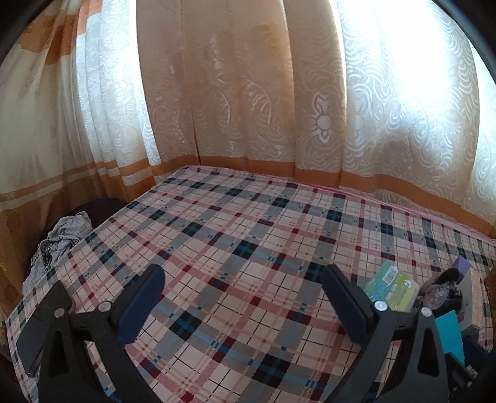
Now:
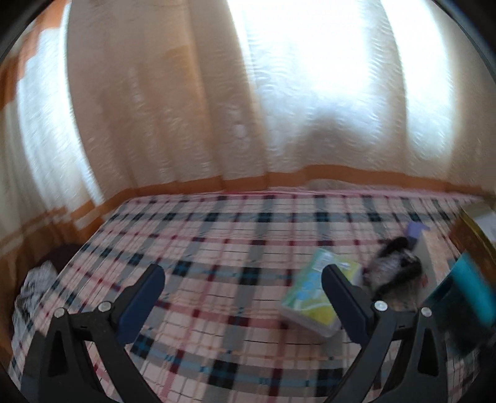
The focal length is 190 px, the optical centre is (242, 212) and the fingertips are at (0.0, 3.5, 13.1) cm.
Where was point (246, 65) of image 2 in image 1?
[342, 59]
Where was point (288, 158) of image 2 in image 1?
[365, 161]
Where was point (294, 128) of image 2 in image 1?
[377, 134]
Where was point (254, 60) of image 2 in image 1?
[349, 56]
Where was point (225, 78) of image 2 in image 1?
[321, 66]
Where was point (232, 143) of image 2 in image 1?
[315, 133]
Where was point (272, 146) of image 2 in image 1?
[354, 146]
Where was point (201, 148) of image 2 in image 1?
[280, 130]
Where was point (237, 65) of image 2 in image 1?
[334, 56]
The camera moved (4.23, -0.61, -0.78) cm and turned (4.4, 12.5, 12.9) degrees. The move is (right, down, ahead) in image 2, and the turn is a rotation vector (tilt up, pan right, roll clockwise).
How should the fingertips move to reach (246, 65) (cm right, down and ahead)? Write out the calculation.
In image 1: (342, 59)
Lens distortion: too large to triangulate
Depth ≈ 21.2 cm
Right of the camera ≈ 0.6 cm
Down from the camera ≈ -20.9 cm
From the fingertips = (right, down, depth) − fingertips = (0.6, -20.9, 21.2) − (0.0, 3.5, 13.1) = (0.6, -24.4, 8.1) cm
Between the fingers? no
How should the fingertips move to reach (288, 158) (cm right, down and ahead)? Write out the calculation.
In image 1: (365, 161)
Lens distortion: too large to triangulate
Depth ≈ 30.3 cm
Right of the camera ≈ 7.8 cm
Down from the camera ≈ -9.0 cm
From the fingertips = (right, down, depth) − fingertips = (7.8, -9.0, 30.3) − (0.0, 3.5, 13.1) = (7.8, -12.5, 17.2) cm
Between the fingers? no
